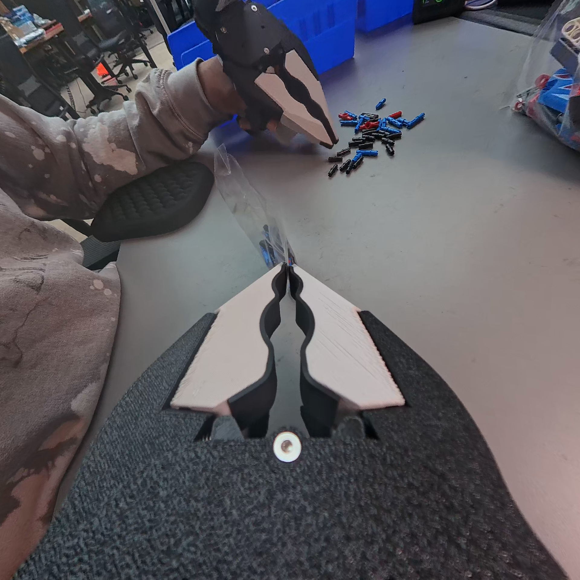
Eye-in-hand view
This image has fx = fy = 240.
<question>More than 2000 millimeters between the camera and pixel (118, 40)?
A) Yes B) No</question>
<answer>A)</answer>
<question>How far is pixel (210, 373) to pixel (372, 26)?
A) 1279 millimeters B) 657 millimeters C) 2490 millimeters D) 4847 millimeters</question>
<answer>B)</answer>
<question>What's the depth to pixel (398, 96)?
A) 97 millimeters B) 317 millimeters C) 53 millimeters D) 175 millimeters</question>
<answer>B)</answer>
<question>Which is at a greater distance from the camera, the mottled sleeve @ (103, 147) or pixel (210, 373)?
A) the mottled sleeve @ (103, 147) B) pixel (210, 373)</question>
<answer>A)</answer>
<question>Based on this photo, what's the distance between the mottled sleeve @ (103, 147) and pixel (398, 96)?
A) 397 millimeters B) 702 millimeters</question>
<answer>A)</answer>
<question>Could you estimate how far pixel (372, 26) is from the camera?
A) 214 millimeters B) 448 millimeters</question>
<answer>B)</answer>
